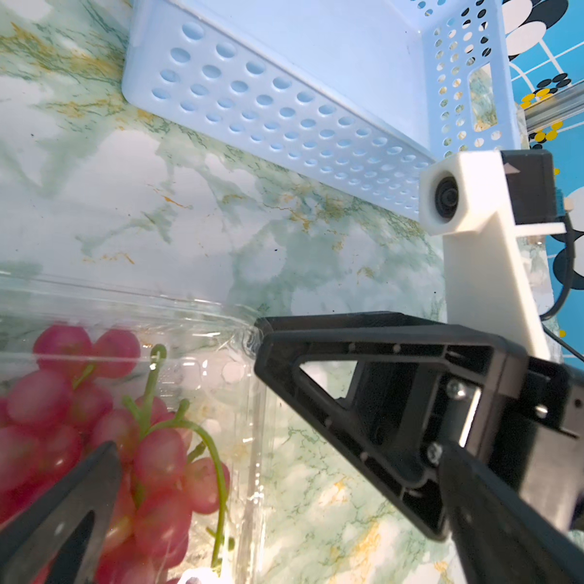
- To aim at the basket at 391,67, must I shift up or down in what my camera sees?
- Up.
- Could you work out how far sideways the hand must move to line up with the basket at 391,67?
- 0.127 m to the right.
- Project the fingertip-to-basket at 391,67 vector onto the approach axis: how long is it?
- 0.343 m.
